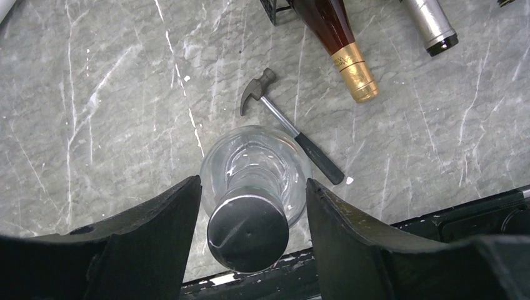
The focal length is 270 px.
Question: In a list sorted by decreasing x-coordinate, would an object exactly at the image centre come before or after the gold foil cap at (348, 59)? Format: JSON
Answer: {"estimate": "after"}

Question: If the gold-foiled bottle at (320, 12) were perfectly sharp in this shot, would any blur on the black cap at (247, 224) come from it being in front of the focus or behind the focus? Format: JSON
Answer: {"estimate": "in front of the focus"}

Question: A point further along the ray from the black cap at (247, 224) past the gold foil cap at (348, 59) lies on which side of the gold foil cap at (348, 59), left or right? Format: JSON
Answer: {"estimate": "right"}

